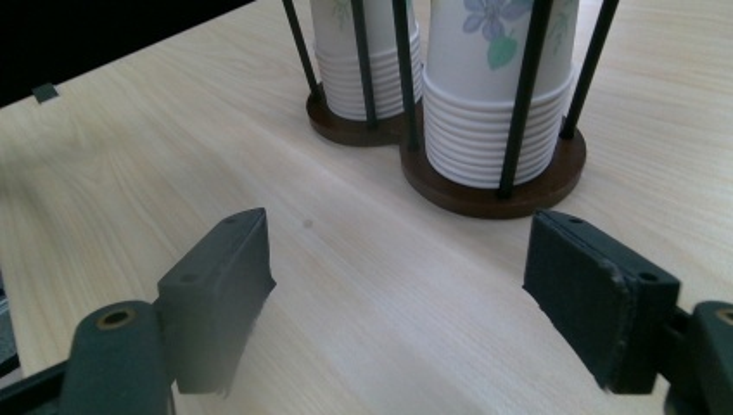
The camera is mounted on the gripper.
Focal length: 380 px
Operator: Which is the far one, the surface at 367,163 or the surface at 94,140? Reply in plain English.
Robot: My answer is the surface at 94,140.
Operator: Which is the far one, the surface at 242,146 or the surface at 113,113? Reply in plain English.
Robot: My answer is the surface at 113,113.
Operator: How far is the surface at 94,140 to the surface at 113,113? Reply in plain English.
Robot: Looks like 4.4 centimetres.
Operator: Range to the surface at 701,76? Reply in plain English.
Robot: Maybe 26.0 centimetres.
